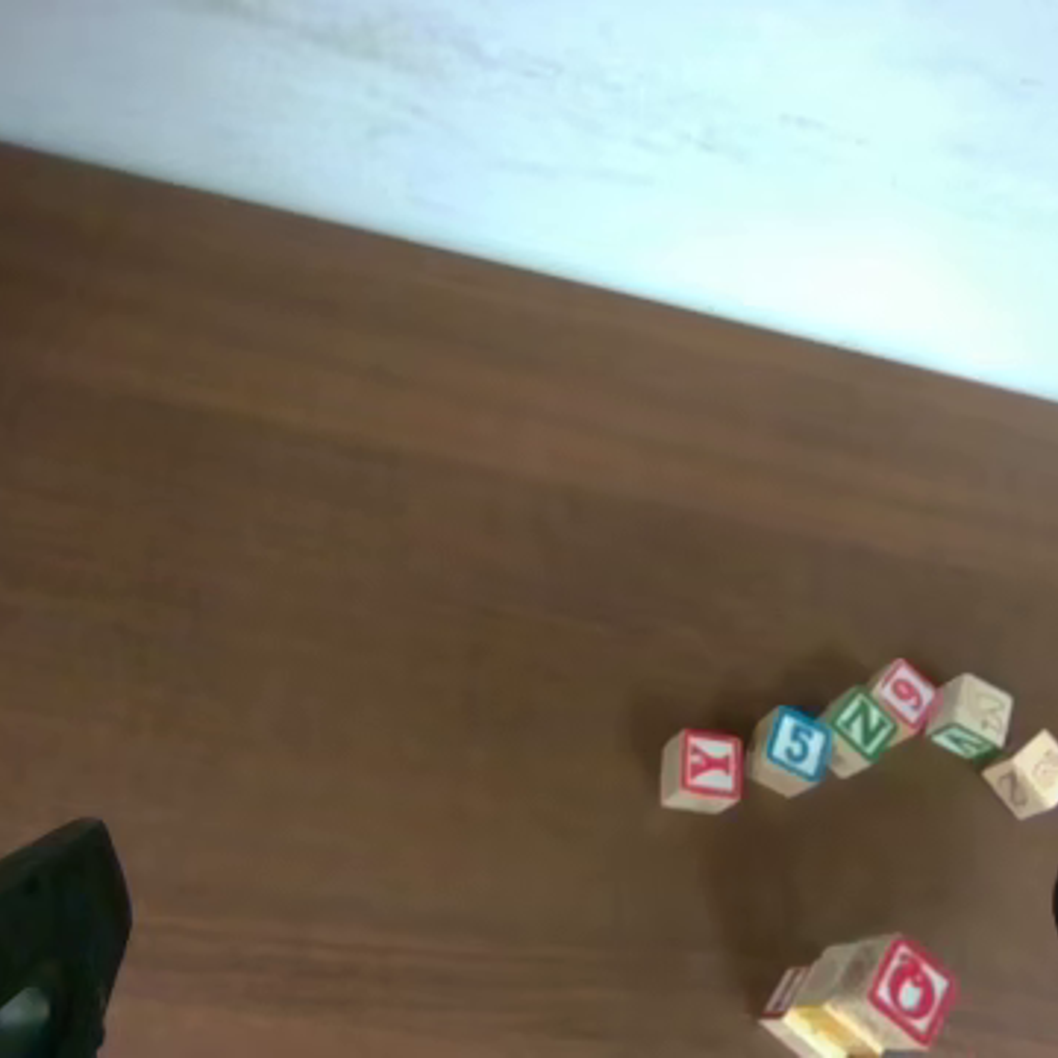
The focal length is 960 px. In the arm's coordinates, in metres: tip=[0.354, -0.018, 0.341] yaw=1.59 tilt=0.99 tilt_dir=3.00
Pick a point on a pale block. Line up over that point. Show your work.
Pale block: pixel (703, 750)
Spot straight below the gripper: (396, 1020)
Error right in the picture ≈ 0.127 m
Error up in the picture ≈ 0.115 m
Picture right, in the arm's axes = (cos(yaw), sin(yaw)) = (cos(1.59), sin(1.59)) = (-0.019, 1.000)
Picture up, in the arm's axes = (-sin(yaw), cos(yaw)) = (-1.000, -0.019)
Move = error right * picture right + error up * picture up = 0.127 * (-0.019, 1.000) + 0.115 * (-1.000, -0.019) = (-0.117, 0.125) m
Target = tip + move = (0.354, -0.018) + (-0.117, 0.125) = (0.237, 0.107) m
Length of the move = sqrt((-0.117)^2 + 0.125^2) = 0.171 m
Lined up already (within 0.02 m)? 0.171 >= 0.02, so no
